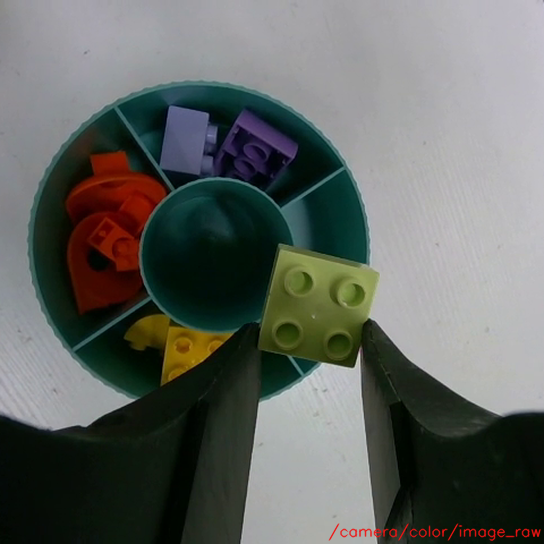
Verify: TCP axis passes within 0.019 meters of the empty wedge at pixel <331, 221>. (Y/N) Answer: N.
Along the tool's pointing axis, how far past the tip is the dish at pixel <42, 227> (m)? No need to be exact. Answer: 0.05 meters.
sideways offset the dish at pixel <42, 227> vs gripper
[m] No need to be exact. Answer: Left 0.11 meters.
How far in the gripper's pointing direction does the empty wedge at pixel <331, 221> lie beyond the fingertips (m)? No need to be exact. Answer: 0.10 meters.
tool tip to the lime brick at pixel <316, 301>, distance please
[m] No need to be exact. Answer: 0.02 meters.
